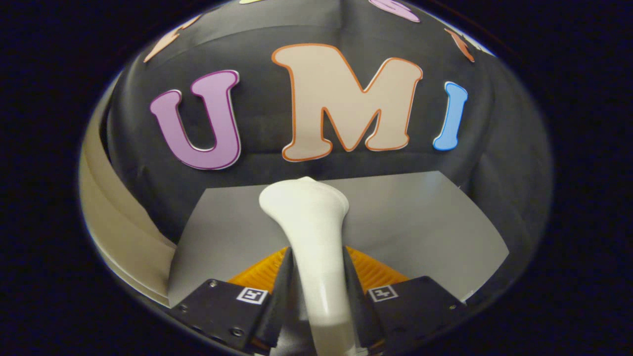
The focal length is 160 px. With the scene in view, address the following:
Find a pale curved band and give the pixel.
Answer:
(113, 217)

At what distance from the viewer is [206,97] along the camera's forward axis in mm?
232

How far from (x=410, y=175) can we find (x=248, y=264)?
0.347 m

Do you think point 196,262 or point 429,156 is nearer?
point 196,262

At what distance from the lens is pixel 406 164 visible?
1.570ft

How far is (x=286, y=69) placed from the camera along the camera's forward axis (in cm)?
24.2

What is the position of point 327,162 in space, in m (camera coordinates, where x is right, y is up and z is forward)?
(0.017, 0.065, 0.423)

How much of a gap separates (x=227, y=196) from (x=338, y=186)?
19.6 cm

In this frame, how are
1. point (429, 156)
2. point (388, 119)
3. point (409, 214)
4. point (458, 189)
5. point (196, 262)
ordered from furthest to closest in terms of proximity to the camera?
point (429, 156) > point (388, 119) > point (458, 189) > point (409, 214) > point (196, 262)

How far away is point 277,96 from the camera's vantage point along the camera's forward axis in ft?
0.926

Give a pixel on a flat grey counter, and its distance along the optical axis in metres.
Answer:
(420, 222), 0.204 metres

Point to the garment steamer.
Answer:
(312,232)

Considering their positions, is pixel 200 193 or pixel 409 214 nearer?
pixel 409 214

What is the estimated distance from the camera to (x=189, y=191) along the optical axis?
1.340ft

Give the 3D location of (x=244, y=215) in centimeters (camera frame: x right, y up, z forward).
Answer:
(-11.1, -5.2, 21.4)

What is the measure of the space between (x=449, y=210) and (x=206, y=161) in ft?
1.868

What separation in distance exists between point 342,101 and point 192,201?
58.6cm

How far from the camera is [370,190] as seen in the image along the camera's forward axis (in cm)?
26.8

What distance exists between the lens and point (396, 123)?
367mm

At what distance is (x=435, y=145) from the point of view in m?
0.440
